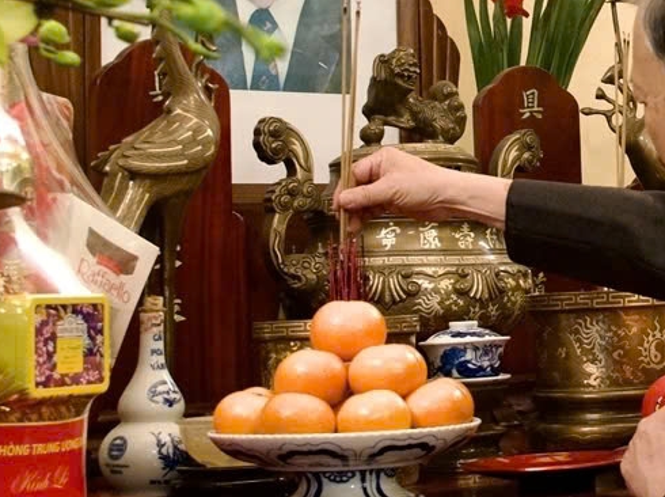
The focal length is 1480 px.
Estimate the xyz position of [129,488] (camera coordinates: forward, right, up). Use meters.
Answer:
(1.38, -0.19, -0.22)

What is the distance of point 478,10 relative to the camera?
85.8 inches

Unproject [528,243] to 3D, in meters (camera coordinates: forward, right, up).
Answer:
(1.61, 0.21, 0.01)

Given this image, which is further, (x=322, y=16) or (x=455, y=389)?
(x=322, y=16)

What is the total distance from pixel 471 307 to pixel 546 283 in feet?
1.39

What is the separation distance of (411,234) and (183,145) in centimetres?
28

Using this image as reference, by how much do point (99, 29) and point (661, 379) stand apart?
2.59ft

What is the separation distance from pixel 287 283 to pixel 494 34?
657 millimetres

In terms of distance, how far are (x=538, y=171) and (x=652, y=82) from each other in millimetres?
637

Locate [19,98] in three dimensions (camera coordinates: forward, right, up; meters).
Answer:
(1.23, -0.26, 0.13)

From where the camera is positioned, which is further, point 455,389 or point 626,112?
point 626,112

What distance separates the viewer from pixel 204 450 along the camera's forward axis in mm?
1467

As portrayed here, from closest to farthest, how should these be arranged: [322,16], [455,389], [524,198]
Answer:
[455,389] < [524,198] < [322,16]

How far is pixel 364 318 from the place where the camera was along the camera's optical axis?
4.39ft

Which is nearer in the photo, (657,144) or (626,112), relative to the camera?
(657,144)

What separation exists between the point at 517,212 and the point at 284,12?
0.52m

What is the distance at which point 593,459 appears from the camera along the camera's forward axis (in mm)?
1456

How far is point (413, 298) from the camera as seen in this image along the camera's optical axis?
1.55m

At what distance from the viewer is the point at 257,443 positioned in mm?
1246

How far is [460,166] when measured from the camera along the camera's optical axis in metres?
1.64

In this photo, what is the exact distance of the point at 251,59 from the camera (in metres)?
1.91

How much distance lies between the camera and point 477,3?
86.7 inches

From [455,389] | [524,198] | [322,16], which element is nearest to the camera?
[455,389]
